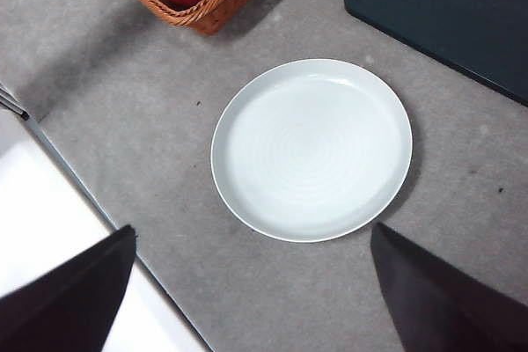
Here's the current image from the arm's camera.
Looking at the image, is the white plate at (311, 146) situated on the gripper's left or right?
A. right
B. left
A.
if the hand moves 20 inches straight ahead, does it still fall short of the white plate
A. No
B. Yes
A.
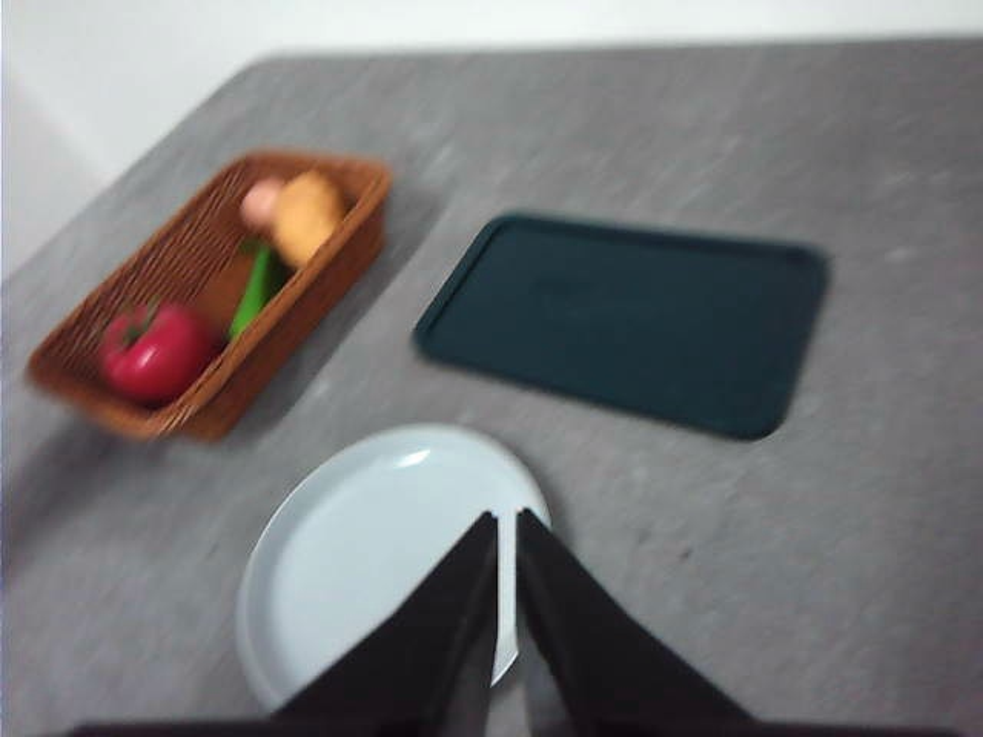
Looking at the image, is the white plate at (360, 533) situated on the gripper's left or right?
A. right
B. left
B.
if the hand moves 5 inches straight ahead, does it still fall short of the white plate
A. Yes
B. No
A.
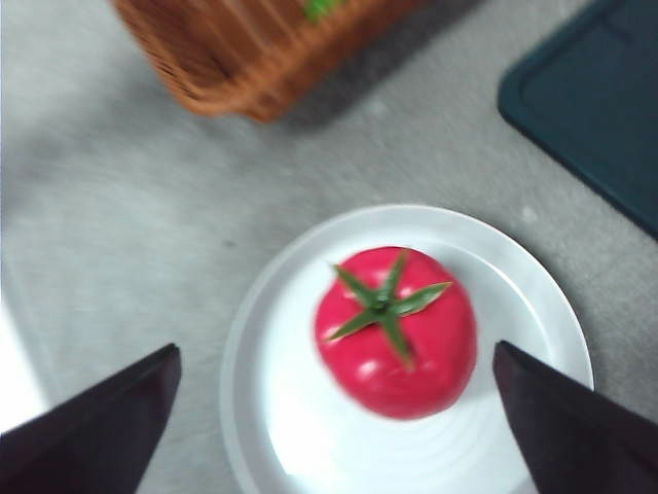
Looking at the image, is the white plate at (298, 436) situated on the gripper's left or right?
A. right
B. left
B.
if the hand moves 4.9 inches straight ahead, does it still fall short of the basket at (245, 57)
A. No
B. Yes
B.
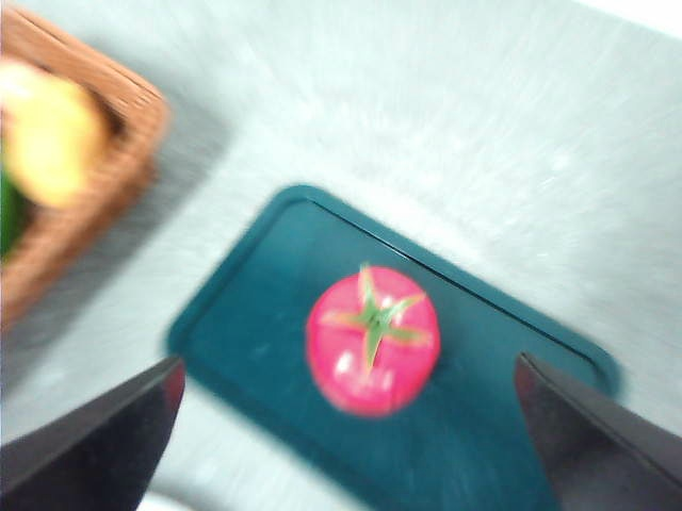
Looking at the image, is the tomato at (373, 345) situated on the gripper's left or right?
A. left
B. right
B.
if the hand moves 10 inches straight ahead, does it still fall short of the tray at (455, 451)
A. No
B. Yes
A.
